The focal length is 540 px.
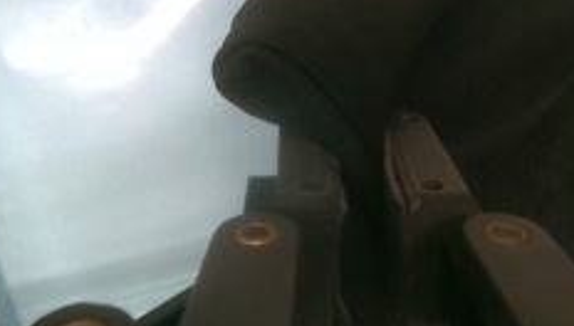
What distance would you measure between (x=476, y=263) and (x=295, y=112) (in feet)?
0.137

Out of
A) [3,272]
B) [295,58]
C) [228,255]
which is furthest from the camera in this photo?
[3,272]

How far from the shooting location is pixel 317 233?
83mm

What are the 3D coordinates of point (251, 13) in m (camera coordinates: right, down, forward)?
(-0.007, -0.028, 0.096)

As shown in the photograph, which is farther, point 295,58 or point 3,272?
point 3,272

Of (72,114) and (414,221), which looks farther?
(72,114)

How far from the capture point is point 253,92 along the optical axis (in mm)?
97

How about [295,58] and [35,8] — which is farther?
[35,8]

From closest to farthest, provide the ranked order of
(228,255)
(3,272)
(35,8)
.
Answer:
(228,255) < (35,8) < (3,272)

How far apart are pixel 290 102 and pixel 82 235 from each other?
0.892ft

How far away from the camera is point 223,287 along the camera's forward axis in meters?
0.064

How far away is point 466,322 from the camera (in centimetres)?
7.3

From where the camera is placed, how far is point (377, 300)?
0.099 m

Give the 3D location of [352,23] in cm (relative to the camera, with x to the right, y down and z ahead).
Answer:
(1.3, -2.8, 10.4)

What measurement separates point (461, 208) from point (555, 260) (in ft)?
0.053

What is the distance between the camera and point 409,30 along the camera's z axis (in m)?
0.122

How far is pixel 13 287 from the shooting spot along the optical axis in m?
0.337

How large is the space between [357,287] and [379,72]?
4.2 centimetres

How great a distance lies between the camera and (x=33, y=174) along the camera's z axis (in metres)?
0.320

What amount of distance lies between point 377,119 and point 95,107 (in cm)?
24.9

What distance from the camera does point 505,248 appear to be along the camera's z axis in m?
0.070

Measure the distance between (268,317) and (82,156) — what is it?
0.286 m

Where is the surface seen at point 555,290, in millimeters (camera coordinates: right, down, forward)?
(30, 14, 62)
